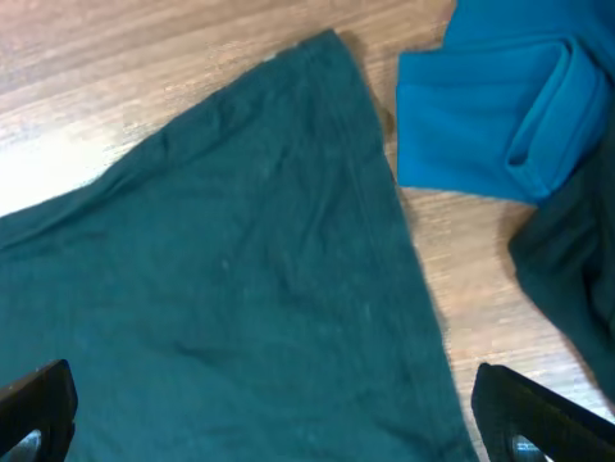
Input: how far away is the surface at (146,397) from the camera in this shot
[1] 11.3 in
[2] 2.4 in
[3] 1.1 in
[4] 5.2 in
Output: [1] 11.3 in
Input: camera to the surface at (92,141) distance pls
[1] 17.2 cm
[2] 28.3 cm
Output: [2] 28.3 cm
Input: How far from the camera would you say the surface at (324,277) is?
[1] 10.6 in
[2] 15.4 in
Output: [1] 10.6 in
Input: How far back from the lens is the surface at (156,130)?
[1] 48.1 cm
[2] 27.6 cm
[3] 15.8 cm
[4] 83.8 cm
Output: [2] 27.6 cm
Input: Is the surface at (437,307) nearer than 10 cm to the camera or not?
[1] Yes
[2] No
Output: [2] No
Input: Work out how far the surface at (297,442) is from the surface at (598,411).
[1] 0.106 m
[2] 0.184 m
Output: [2] 0.184 m
